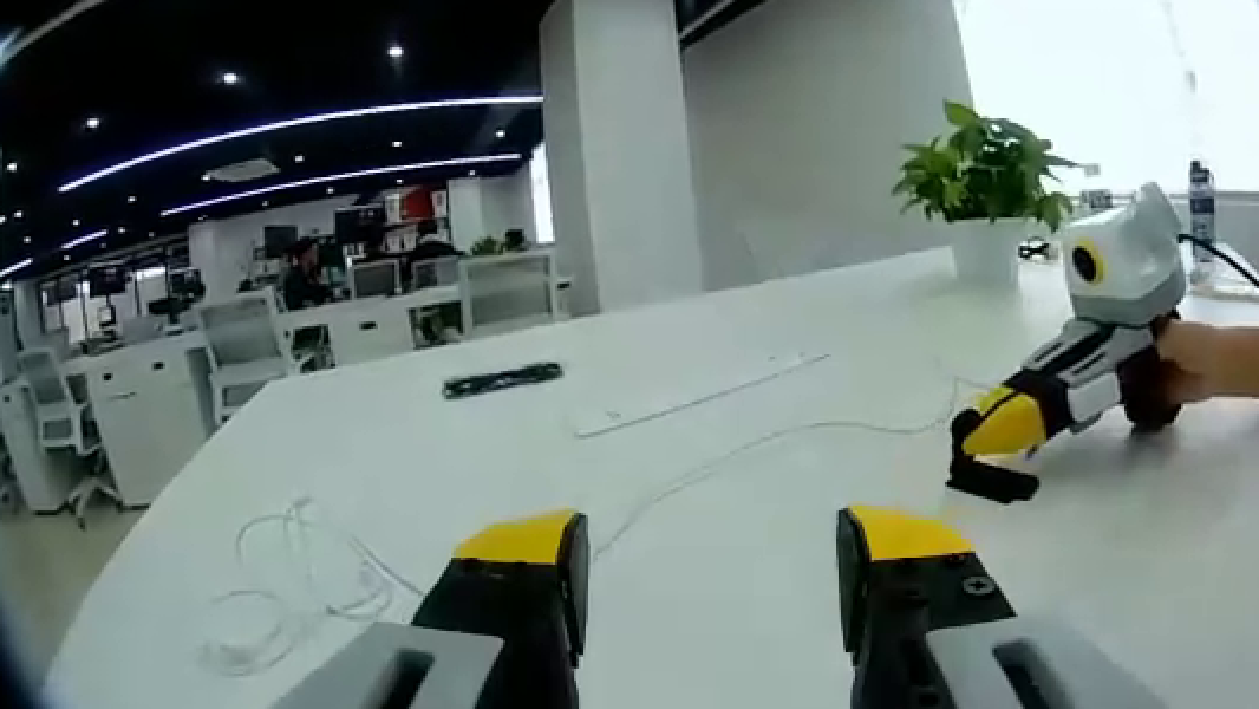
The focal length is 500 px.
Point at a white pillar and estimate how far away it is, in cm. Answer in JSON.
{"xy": [612, 67], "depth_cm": 264.0}
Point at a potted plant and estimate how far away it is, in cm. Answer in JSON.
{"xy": [979, 178], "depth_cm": 79.1}
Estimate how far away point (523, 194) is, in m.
4.673
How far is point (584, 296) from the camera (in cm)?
276.0
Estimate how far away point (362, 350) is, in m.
1.778
